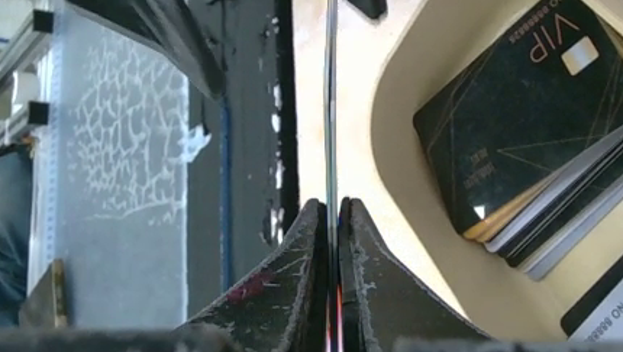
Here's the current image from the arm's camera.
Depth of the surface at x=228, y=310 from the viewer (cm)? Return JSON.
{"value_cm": 8.5}
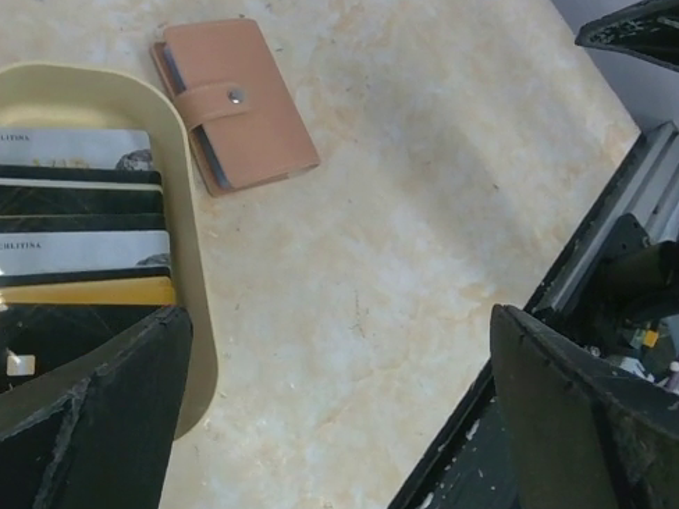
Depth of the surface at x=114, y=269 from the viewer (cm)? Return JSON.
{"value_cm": 29.7}
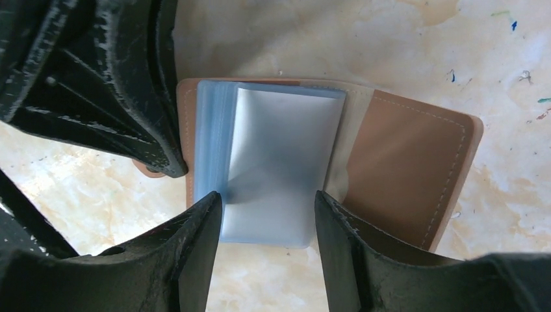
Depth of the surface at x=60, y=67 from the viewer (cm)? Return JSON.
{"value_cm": 9.6}
